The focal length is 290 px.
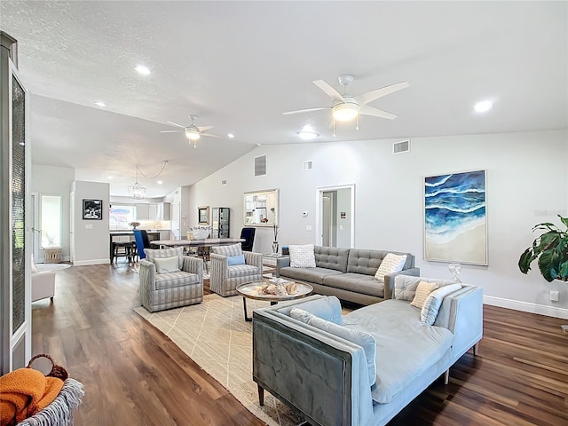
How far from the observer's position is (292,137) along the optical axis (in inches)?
260

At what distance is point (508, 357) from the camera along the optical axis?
296 cm

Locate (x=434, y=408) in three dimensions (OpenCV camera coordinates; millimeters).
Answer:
(1131, 1472, 2172)

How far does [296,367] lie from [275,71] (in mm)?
2808

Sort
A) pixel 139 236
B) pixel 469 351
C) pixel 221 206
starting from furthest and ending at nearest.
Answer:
pixel 221 206 → pixel 139 236 → pixel 469 351

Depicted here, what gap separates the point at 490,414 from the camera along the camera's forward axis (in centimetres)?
211

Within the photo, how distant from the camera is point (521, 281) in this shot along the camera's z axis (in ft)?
14.3

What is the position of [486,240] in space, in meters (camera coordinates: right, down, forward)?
(3.25, 0.45, 4.63)

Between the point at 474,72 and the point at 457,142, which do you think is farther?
the point at 457,142

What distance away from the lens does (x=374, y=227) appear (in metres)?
6.07

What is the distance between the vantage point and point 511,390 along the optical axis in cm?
240

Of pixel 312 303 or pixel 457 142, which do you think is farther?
pixel 457 142

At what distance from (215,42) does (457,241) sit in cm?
474

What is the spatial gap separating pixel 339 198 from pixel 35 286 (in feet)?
23.3

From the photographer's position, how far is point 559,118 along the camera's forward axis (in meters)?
3.61

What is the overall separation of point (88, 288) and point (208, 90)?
462cm

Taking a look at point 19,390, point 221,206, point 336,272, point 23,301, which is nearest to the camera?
point 19,390

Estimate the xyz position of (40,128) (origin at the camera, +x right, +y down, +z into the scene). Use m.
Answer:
(-5.39, -1.87, 6.39)

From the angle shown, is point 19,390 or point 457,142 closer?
point 19,390

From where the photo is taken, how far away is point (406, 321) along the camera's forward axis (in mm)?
2582

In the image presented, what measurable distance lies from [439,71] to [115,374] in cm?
411

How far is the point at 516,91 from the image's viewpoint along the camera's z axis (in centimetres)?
293

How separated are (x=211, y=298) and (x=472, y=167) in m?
4.94
